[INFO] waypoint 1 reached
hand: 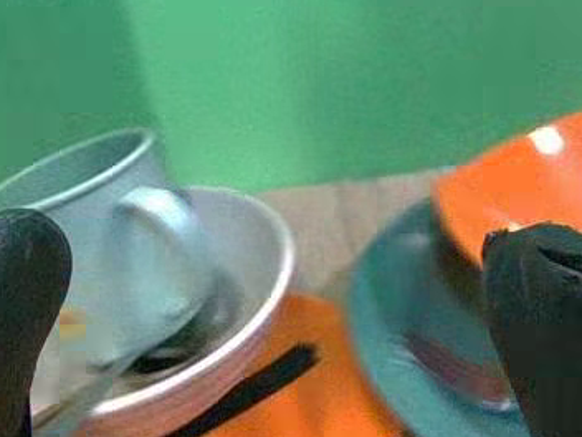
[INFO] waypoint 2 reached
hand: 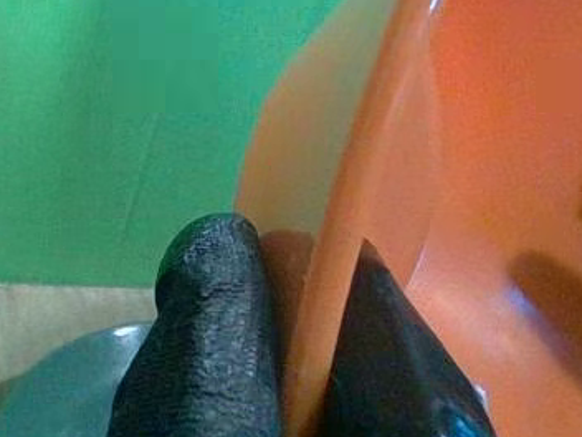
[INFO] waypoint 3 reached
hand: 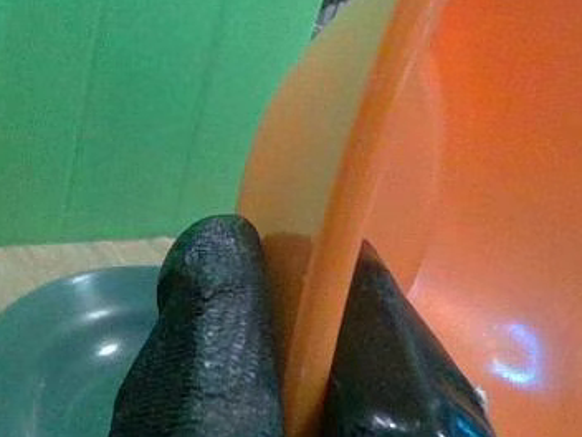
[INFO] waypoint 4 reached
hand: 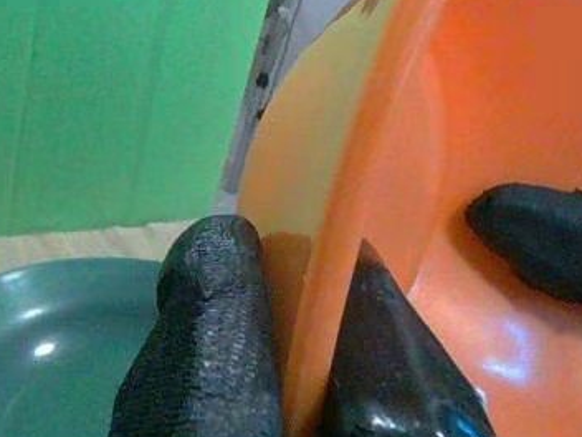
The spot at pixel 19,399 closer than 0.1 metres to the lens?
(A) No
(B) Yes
A
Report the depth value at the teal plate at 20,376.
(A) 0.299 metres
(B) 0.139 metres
A
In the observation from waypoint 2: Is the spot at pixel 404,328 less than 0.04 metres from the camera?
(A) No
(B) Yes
A
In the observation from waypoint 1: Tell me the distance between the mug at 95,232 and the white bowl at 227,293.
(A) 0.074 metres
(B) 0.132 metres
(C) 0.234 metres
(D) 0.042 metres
A
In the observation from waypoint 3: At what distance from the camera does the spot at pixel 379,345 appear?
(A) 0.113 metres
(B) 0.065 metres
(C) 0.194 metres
B
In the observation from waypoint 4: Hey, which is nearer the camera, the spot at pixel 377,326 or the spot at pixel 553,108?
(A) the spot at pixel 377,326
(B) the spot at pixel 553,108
A
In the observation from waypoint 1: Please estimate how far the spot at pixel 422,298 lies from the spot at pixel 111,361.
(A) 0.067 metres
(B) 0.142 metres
B
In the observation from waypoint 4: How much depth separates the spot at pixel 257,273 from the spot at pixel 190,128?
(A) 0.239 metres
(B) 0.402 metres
B
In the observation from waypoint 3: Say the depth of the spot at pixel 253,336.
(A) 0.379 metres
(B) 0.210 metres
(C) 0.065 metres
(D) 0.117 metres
C
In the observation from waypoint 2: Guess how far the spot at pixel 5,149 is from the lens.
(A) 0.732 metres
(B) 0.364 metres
B
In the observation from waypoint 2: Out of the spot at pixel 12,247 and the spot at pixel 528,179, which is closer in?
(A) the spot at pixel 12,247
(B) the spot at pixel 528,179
B
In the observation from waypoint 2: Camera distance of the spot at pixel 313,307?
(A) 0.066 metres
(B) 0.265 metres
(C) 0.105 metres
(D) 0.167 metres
A
